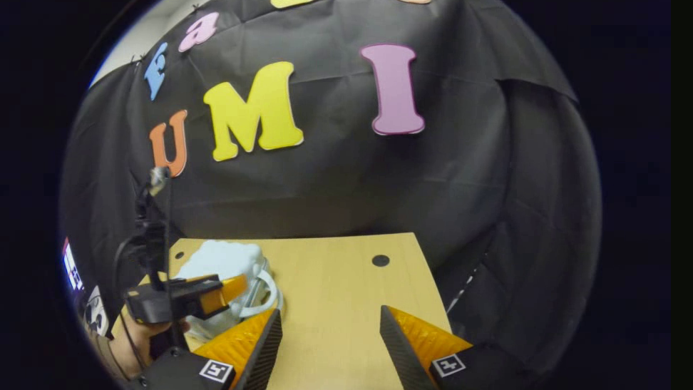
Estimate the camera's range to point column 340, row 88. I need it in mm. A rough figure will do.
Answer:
Point column 340, row 88 sits 643 mm from the camera.
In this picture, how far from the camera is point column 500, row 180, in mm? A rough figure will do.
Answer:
The camera sees point column 500, row 180 at a depth of 782 mm.
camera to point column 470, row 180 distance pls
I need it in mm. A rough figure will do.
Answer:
Point column 470, row 180 lies at roughly 760 mm from the camera.
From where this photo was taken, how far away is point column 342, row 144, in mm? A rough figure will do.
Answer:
The image puts point column 342, row 144 at a depth of 698 mm.
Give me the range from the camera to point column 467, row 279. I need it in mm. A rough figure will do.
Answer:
The distance from the camera to point column 467, row 279 is 970 mm.
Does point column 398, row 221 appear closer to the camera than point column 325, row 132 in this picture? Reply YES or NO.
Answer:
NO
